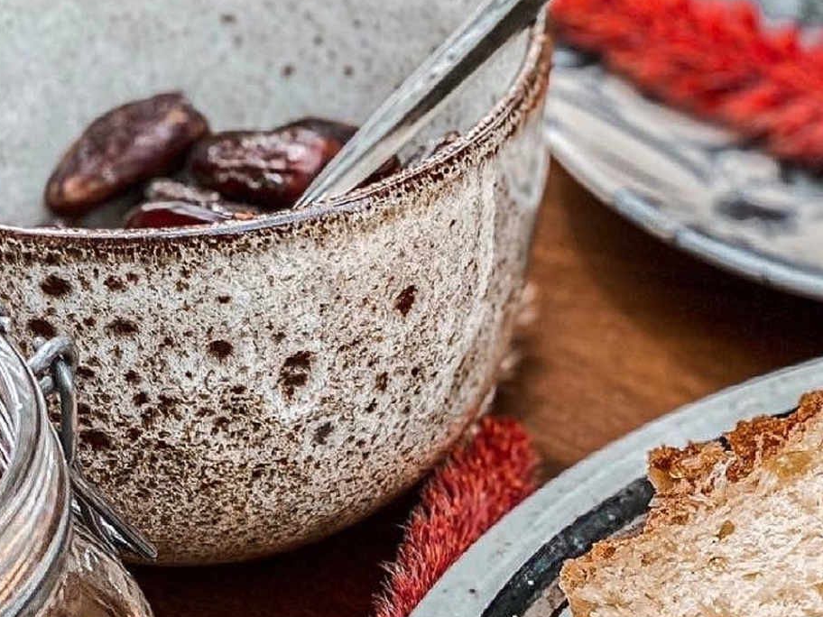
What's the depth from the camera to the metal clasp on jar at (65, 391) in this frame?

The camera is 43.6 cm from the metal clasp on jar at (65, 391).

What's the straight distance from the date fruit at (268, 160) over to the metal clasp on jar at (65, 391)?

Roughly 8.5 cm in a straight line.

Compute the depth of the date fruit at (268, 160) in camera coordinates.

Maybe 51.0 cm.

